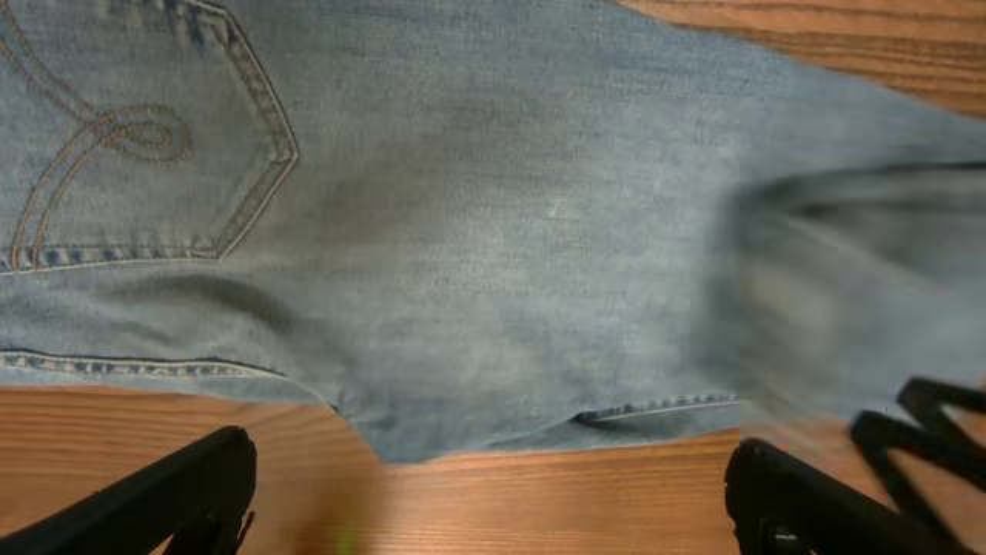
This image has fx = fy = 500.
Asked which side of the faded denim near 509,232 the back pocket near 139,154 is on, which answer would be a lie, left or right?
right
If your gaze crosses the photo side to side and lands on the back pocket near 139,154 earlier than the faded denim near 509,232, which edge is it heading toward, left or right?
right
